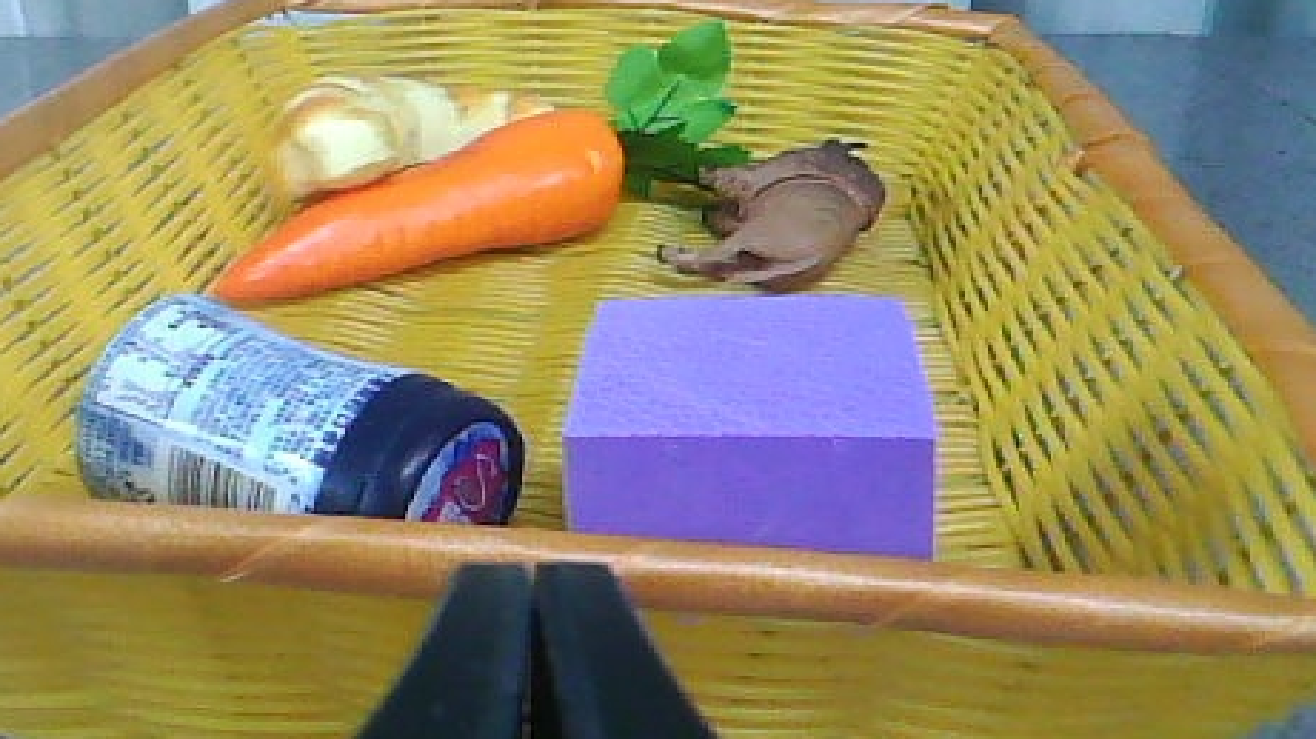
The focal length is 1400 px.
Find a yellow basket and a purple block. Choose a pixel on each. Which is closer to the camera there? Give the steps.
Yellow basket: at (997, 597), depth ≈ 18.0 cm
Purple block: at (755, 420), depth ≈ 23.5 cm
Depths: 18.0 < 23.5
Closer to the camera: yellow basket
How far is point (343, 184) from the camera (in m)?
0.418
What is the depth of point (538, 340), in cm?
40.0
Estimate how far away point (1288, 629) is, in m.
0.177
